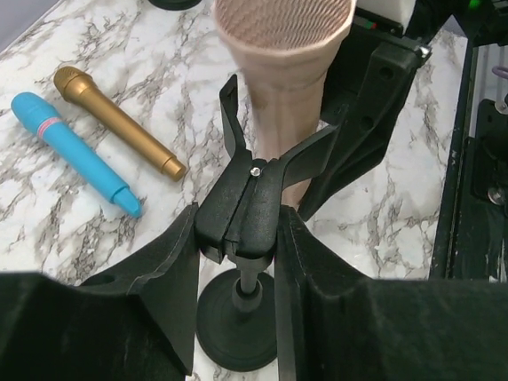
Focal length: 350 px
In which direction and by how much should the end effector translate sideways to align with the blue microphone at pixel (37, 115) in millimeters? Answer in JSON. Count right as positive. Answer: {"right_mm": -281}
Fingertips to the gold microphone at pixel (76, 87): how far in millimeters? Answer in JSON. Answer: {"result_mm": 429}
Measured only along the gripper's pointing direction, how far away from the fingertips is the blue microphone at pixel (37, 115) in millimeters? Answer in JSON. Answer: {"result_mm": 264}
